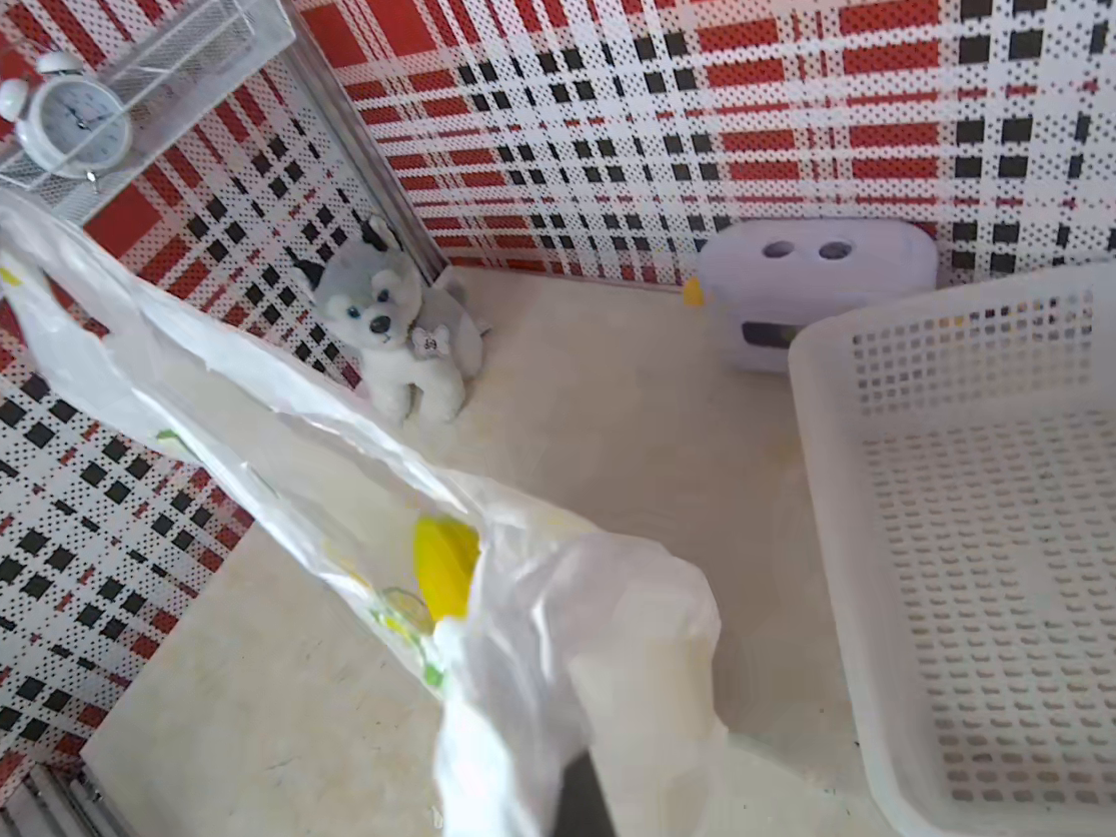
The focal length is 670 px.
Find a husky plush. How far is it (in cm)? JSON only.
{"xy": [411, 336], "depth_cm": 75.7}
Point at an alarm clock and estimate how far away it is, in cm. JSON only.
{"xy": [71, 111], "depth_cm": 58.7}
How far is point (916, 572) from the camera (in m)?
0.505
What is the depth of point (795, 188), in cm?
66.2
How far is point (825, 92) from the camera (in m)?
0.573
